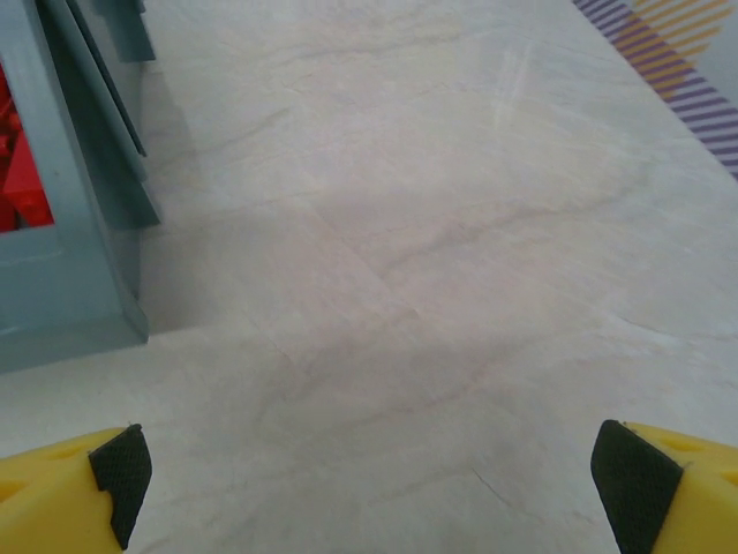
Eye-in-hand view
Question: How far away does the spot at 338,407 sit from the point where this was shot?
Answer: 16.9 cm

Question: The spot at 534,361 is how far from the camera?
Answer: 18.3 cm

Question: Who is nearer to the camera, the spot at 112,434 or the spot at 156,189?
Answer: the spot at 112,434

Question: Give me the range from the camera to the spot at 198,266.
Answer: 20.1 cm

